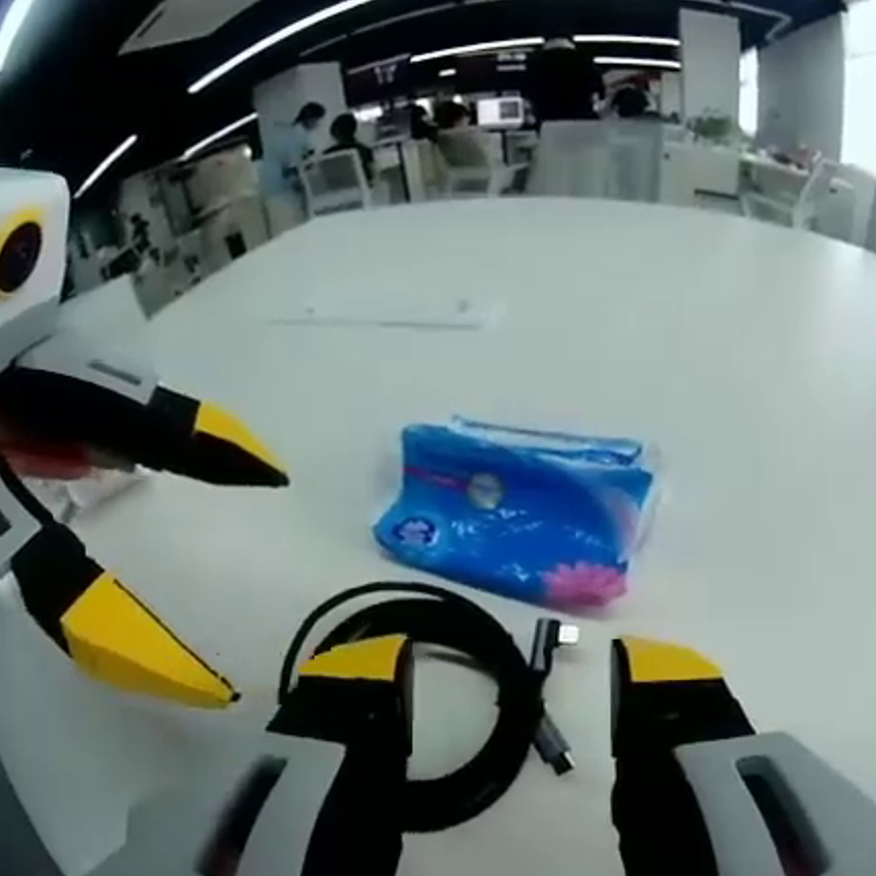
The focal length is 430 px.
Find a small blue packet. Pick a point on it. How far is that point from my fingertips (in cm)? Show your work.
Where the fingertips would meet: pixel (537, 621), depth ≈ 12.8 cm
Small blue packet: pixel (529, 515), depth ≈ 21.7 cm
Ahead = object depth - fingertip depth = 21.7 - 12.8 = 8.9 cm
Right of the fingertips ≈ 0.3 cm
Down from the fingertips ≈ -1.9 cm
Distance = √(ahead² + right² + down²) = √(8.9² + 0.3² + (-1.9)²) = 9.1 cm
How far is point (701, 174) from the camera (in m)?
3.627
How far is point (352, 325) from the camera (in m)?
0.421
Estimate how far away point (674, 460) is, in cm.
24.7
